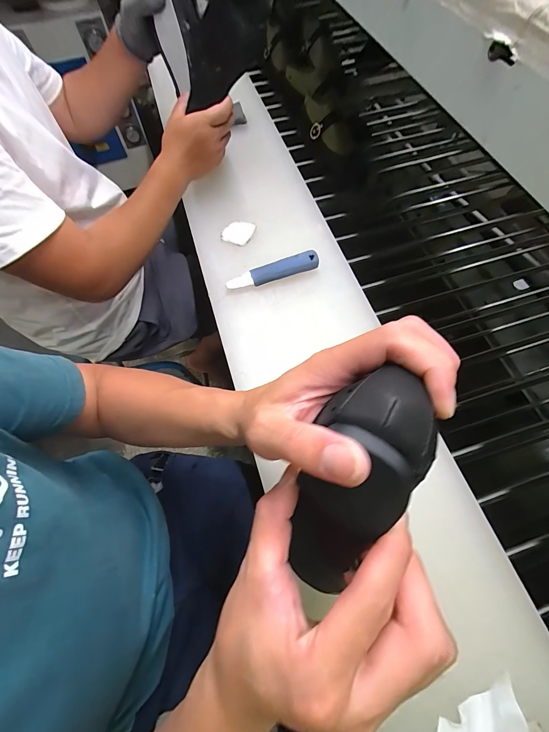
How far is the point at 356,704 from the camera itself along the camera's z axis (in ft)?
0.474

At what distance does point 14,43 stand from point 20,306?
1.549ft

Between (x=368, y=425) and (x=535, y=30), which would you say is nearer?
(x=368, y=425)

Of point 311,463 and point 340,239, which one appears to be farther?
point 340,239

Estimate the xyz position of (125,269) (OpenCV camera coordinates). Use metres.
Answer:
(-0.229, -0.148, 0.484)

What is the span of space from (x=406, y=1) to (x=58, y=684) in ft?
2.203

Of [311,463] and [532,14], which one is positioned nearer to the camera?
[311,463]

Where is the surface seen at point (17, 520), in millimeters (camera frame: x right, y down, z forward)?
(-183, 110, 223)

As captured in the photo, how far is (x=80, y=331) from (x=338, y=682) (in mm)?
636

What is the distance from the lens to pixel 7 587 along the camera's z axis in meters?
0.208

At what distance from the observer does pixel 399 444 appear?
0.146 m

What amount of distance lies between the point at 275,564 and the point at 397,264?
23.87 inches

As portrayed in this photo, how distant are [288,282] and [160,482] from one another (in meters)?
0.371

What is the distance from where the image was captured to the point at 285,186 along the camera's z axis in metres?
0.580

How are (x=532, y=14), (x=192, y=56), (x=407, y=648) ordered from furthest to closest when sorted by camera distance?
(x=192, y=56), (x=532, y=14), (x=407, y=648)

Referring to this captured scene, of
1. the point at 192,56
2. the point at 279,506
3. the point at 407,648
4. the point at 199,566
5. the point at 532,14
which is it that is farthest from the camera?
the point at 192,56

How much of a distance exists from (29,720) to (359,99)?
117.9 centimetres

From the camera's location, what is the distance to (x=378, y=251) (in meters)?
0.627

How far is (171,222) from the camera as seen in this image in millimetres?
656

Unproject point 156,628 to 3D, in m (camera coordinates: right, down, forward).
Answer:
(-0.125, 0.278, 0.333)

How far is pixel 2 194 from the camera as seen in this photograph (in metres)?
0.351

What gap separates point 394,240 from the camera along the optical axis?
2.028ft

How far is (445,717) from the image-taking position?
0.963 feet
